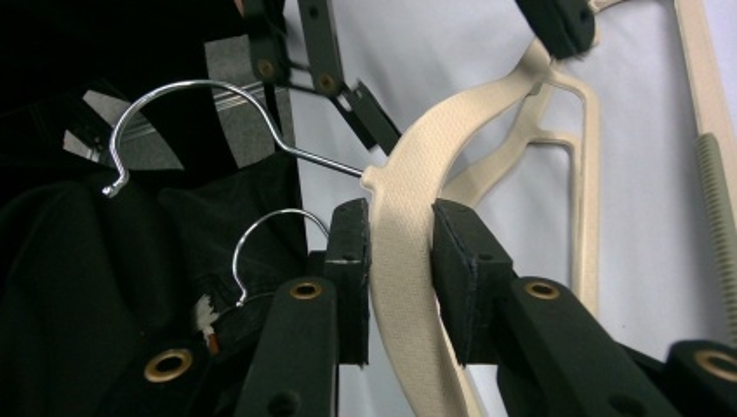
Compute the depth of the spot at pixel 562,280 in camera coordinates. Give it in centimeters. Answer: The spot at pixel 562,280 sits about 14 cm away.
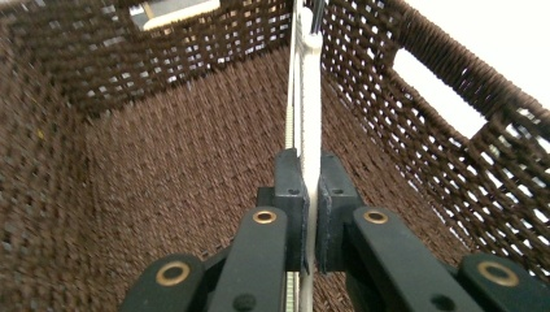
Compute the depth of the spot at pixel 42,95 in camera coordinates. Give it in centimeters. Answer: The spot at pixel 42,95 sits about 21 cm away.
